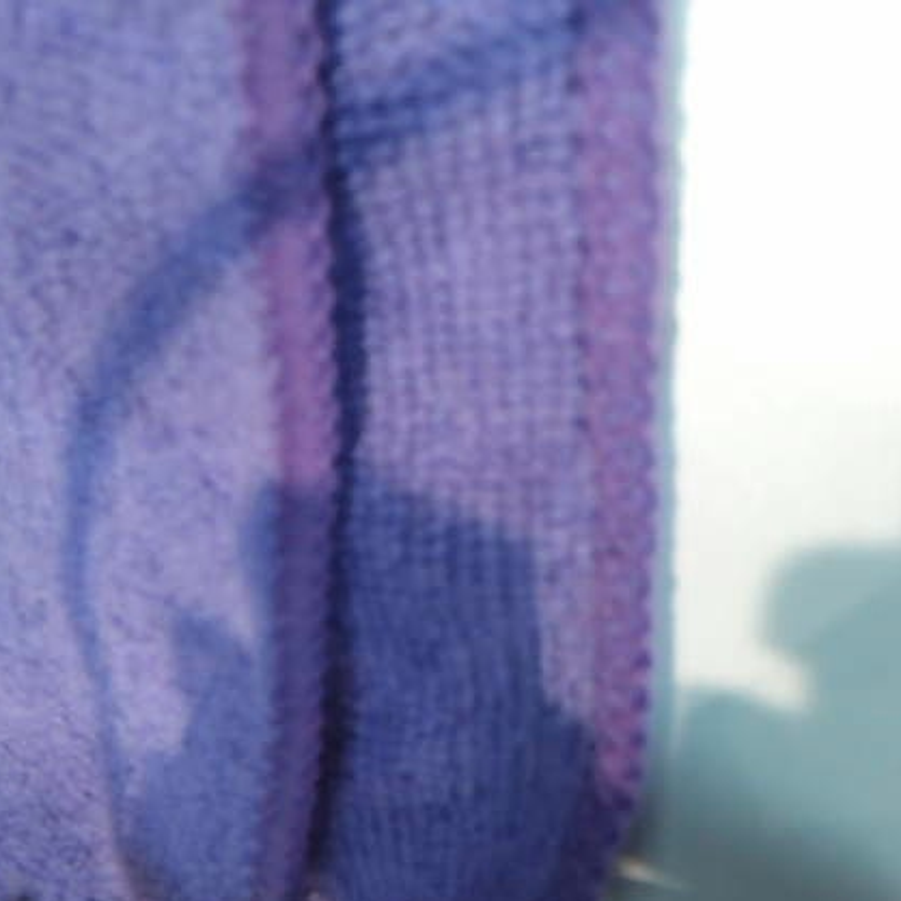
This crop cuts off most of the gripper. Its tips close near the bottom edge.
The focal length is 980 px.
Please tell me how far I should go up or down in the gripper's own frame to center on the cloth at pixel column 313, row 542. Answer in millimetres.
Shift 36 mm up.
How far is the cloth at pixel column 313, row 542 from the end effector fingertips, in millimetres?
37 mm from the fingertips.
